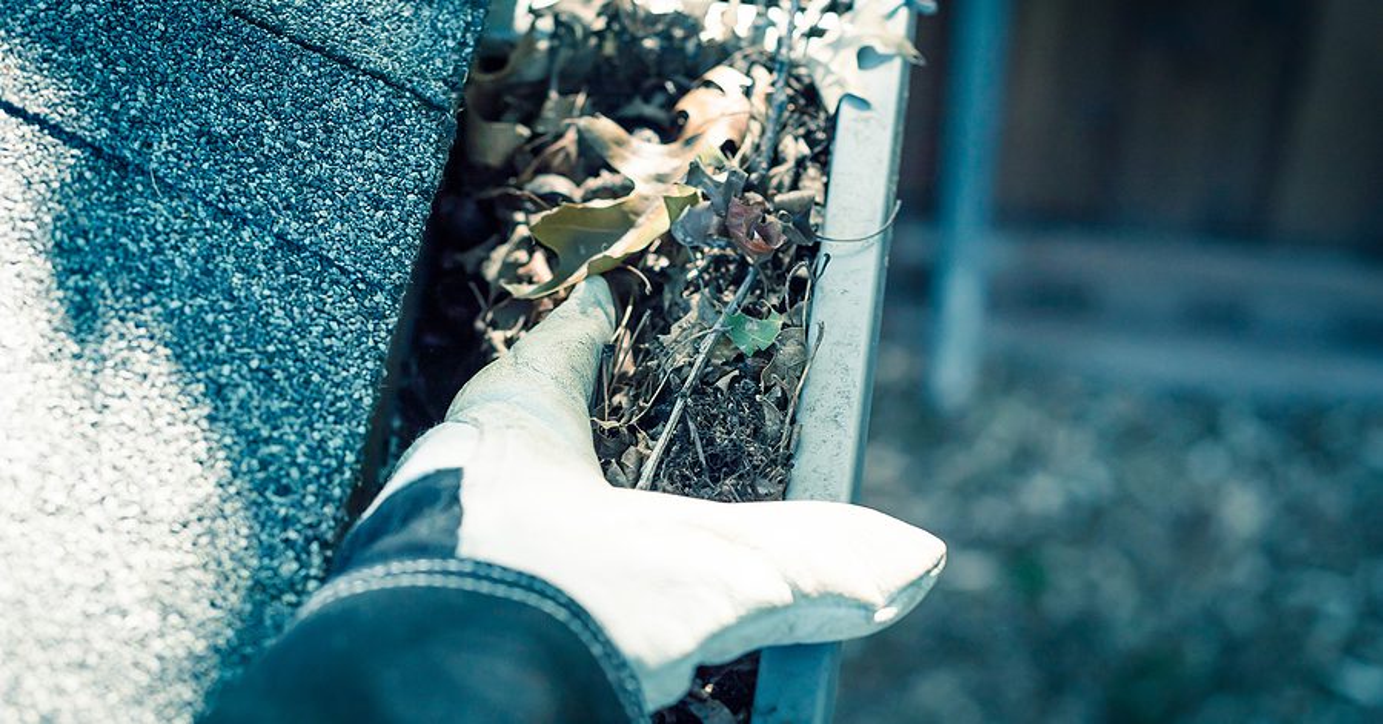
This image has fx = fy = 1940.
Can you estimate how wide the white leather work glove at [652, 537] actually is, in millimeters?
105 mm
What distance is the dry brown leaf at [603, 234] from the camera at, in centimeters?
71 cm
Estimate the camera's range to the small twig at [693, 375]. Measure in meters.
0.67 m
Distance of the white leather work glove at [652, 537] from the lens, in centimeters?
59 cm
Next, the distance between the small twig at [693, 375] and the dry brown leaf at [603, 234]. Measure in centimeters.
7 cm
